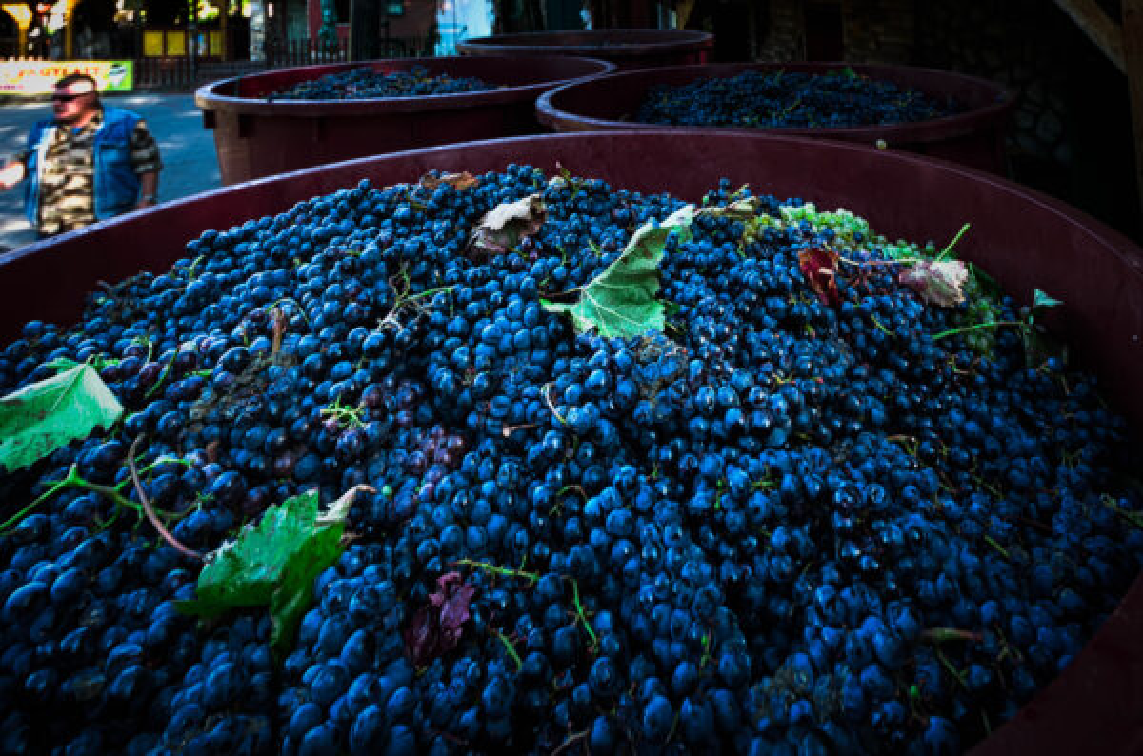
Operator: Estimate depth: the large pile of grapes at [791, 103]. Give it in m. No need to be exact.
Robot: Approximately 2.12 metres
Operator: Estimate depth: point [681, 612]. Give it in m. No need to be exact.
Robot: Approximately 0.72 metres
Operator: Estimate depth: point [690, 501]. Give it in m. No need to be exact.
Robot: Approximately 0.79 metres
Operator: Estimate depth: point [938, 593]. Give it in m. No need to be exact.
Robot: Approximately 0.72 metres
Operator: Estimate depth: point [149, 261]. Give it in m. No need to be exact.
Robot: Approximately 1.21 metres
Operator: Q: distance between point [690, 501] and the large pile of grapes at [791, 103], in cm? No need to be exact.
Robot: Approximately 165 centimetres
